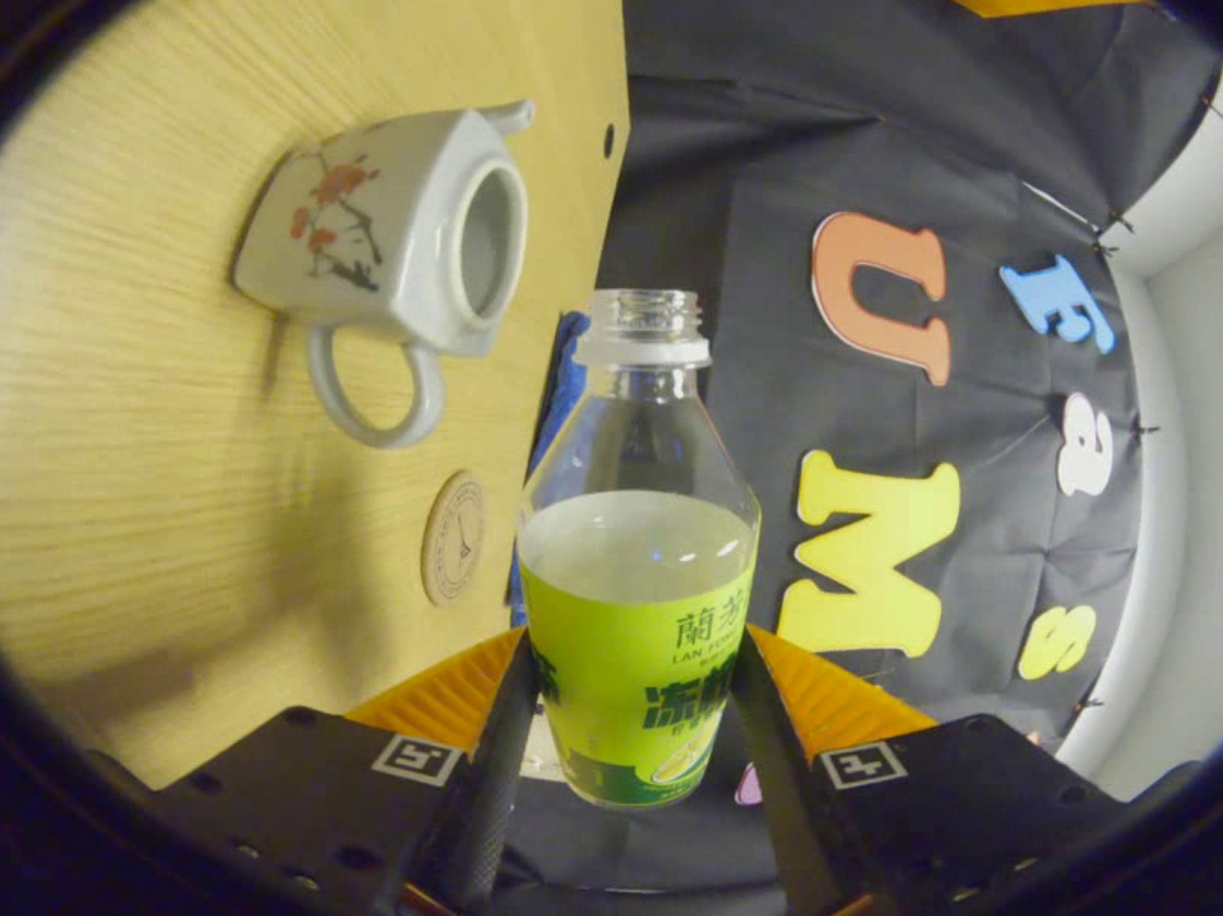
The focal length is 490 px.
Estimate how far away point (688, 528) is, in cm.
10.3
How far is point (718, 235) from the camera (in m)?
0.688
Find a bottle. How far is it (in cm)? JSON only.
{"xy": [638, 504], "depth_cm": 10.3}
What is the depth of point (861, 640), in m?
0.619
